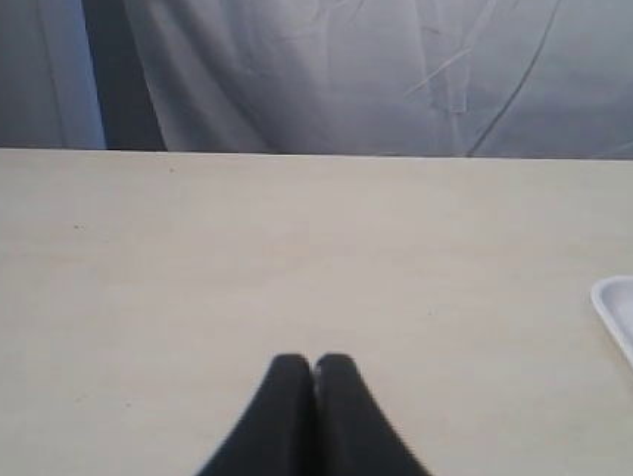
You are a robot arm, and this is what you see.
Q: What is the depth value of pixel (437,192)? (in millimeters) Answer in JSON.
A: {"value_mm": 613}
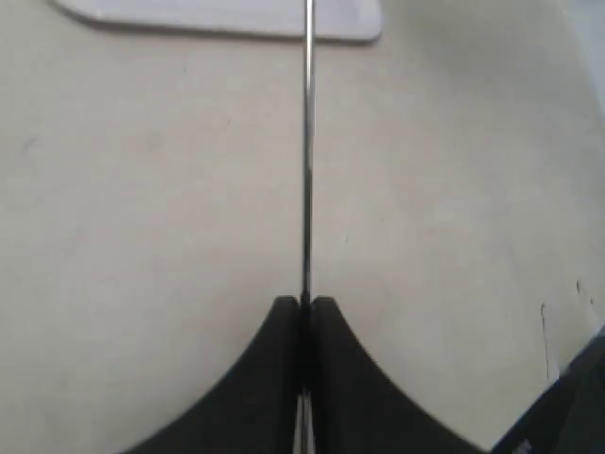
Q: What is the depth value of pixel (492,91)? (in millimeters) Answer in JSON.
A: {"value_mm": 508}
